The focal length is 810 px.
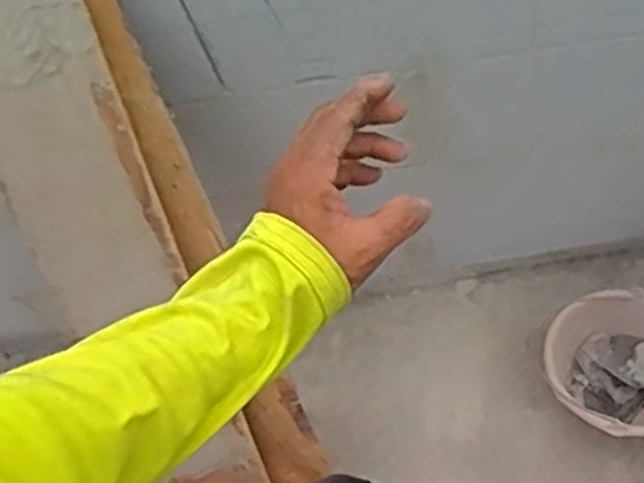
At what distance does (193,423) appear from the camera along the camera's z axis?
1.406 feet

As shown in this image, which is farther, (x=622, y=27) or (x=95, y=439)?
(x=622, y=27)

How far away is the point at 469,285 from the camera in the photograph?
1448 millimetres

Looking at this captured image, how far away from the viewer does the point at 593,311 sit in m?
1.25

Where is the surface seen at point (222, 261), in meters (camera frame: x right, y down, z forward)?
(-0.054, 0.013, 0.480)

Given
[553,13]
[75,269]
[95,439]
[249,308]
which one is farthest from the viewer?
[75,269]

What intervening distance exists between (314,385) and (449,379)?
23.5 centimetres

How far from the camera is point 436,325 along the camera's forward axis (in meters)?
1.44

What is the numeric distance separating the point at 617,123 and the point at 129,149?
607mm

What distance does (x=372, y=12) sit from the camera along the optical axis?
81.5 centimetres

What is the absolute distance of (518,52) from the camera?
0.90 m

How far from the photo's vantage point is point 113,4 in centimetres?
76.8

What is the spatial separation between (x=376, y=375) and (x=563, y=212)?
17.17 inches

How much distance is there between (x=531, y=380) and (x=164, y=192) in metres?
0.76

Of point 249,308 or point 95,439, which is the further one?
point 249,308

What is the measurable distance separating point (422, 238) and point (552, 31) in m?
0.51

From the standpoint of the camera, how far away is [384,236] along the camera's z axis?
45.6 cm

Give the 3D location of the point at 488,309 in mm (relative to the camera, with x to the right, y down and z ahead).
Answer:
(301, 122, 1430)

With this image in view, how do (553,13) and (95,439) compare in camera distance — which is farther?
(553,13)

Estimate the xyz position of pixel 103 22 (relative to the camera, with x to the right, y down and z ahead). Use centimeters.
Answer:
(-18.0, -18.4, 76.9)

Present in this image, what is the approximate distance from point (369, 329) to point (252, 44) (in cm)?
70.9

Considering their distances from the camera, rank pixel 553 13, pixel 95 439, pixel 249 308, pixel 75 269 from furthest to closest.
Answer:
1. pixel 75 269
2. pixel 553 13
3. pixel 249 308
4. pixel 95 439

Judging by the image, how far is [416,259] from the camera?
1.41 meters
